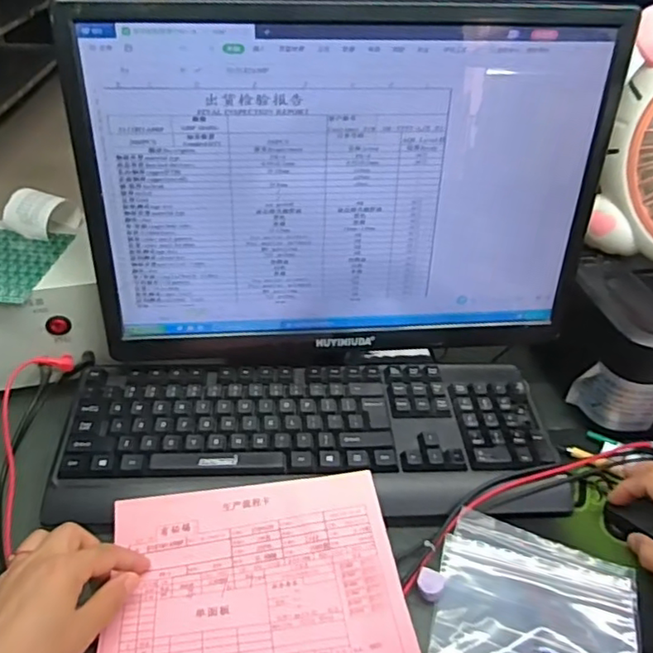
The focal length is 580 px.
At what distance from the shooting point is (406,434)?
521 mm

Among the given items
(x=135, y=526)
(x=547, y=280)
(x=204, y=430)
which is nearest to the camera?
(x=135, y=526)

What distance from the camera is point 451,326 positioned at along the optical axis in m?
0.568

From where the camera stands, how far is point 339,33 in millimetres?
433

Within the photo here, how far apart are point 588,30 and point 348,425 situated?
368 mm

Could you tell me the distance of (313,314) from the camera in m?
0.541

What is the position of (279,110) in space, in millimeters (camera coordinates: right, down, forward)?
(-37, -169, 451)

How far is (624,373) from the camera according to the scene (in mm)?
536

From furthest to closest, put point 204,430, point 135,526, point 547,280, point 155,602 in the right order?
point 547,280, point 204,430, point 135,526, point 155,602

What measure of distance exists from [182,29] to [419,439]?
1.255ft

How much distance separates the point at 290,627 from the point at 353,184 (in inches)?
13.57

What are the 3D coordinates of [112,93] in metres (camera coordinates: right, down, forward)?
(-0.162, -0.177, 0.431)

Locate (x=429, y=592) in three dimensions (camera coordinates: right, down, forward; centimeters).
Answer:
(7.6, 19.7, 42.8)

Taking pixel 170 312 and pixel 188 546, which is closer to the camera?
pixel 188 546

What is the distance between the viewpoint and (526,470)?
19.89 inches

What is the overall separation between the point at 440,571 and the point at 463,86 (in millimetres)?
380

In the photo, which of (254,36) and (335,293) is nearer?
(254,36)

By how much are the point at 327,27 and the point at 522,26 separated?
5.85 inches

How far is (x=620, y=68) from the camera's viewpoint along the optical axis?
465 mm

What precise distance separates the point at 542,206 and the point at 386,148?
6.36 inches

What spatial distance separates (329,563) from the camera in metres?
0.438

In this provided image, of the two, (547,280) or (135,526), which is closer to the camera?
(135,526)

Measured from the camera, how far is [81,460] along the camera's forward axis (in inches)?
18.63
